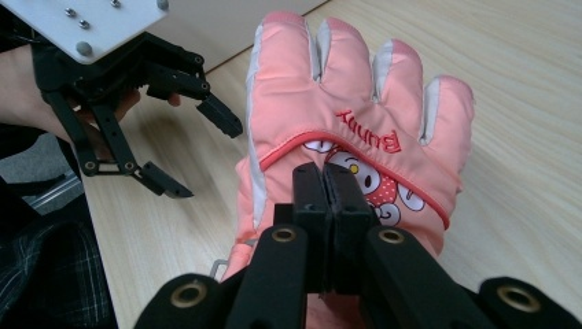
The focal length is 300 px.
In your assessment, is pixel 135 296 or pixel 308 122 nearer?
pixel 308 122

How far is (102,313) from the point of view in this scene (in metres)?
0.314

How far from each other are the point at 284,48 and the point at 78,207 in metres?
0.364

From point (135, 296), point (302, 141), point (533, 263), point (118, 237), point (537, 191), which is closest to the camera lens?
point (302, 141)

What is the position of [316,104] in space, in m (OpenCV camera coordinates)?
(0.010, -0.022, 0.112)

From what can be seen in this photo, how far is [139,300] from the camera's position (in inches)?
8.60

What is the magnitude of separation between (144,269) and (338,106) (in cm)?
20.5

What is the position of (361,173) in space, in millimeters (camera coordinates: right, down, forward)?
(27, 3, 112)

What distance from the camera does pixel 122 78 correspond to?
0.206m

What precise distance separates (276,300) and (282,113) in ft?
0.246

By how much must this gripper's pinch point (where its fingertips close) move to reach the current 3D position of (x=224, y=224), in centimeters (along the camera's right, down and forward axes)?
(-6.1, 4.1, 12.5)

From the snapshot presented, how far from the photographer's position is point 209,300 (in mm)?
54

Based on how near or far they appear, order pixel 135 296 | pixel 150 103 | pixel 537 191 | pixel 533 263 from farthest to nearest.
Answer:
pixel 150 103, pixel 135 296, pixel 537 191, pixel 533 263

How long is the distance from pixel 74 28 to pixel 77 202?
30.4cm

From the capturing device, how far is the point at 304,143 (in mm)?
108

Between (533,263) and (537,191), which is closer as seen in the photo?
(533,263)

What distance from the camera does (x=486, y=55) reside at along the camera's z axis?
0.879 feet

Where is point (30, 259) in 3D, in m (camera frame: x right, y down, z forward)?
(-0.264, 0.097, 0.302)

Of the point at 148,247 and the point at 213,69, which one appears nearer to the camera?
the point at 148,247

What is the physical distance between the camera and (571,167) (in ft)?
0.668

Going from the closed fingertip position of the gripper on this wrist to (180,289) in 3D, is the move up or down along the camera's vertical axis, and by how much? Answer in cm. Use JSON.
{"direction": "down", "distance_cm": 1.7}

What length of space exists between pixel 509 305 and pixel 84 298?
38.9 centimetres

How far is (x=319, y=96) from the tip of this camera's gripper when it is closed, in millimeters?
33

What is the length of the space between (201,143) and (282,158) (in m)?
0.195

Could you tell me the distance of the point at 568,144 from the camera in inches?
8.34

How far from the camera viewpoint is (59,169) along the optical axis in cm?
103.5

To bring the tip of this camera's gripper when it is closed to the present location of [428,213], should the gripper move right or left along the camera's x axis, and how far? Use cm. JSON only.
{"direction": "right", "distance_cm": 4.1}
